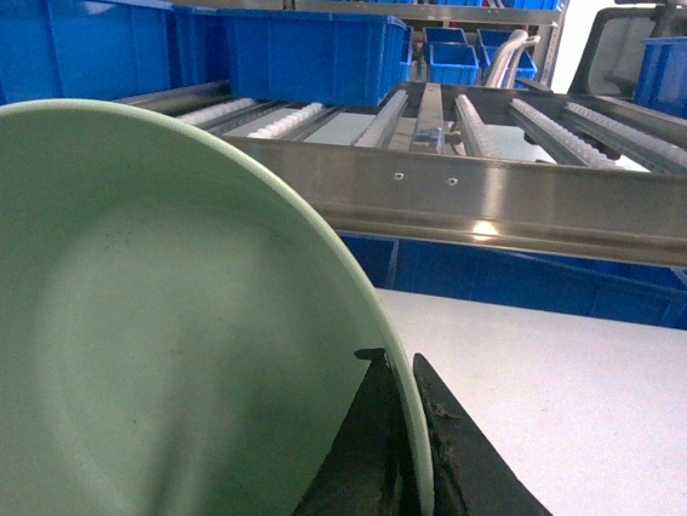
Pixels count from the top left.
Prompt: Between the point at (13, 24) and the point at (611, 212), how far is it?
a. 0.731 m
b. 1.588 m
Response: a

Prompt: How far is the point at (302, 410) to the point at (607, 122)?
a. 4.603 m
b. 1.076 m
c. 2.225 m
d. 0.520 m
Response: b

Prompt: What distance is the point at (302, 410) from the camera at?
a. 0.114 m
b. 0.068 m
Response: a

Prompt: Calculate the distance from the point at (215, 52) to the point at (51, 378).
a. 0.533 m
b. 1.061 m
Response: b

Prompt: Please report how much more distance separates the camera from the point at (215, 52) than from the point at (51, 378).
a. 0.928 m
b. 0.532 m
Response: a

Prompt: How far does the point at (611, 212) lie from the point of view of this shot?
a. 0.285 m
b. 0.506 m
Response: b

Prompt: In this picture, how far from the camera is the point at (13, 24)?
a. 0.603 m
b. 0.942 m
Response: a

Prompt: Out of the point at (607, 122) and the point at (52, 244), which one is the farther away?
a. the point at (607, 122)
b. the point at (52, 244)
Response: a

